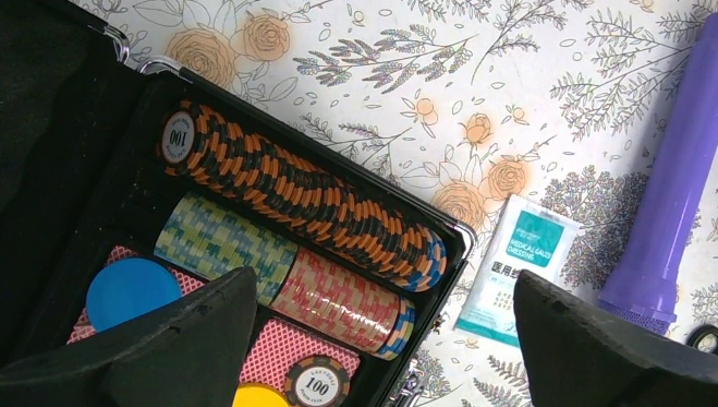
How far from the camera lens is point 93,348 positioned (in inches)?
3.34

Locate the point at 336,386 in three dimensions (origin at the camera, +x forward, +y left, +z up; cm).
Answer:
(29.0, 1.4, -11.4)

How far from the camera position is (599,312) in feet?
0.331

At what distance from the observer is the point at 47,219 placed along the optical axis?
0.789 feet

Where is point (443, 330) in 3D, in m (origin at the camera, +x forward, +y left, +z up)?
(0.322, -0.060, -0.088)

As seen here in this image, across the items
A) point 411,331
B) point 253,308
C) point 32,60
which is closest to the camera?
point 253,308

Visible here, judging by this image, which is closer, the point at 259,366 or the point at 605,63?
the point at 259,366

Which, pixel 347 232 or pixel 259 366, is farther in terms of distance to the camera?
pixel 259 366

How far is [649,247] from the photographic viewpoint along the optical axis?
0.295m

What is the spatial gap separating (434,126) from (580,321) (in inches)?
8.66

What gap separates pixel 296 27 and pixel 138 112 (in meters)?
0.103

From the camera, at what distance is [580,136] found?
31.4cm

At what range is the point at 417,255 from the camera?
270 mm

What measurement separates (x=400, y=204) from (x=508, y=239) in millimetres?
88

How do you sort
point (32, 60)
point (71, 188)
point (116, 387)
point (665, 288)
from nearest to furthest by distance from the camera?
point (116, 387) < point (32, 60) < point (71, 188) < point (665, 288)

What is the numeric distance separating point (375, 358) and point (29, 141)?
8.45 inches

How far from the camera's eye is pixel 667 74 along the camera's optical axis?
315mm

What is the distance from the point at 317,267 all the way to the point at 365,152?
81 mm

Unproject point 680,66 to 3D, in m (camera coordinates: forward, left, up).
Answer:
(0.315, -0.226, 0.097)

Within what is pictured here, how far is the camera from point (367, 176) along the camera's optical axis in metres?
0.263

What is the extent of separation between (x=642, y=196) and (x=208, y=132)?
0.295 meters

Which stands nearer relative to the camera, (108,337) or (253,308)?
(108,337)

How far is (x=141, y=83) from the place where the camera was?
24.2 cm
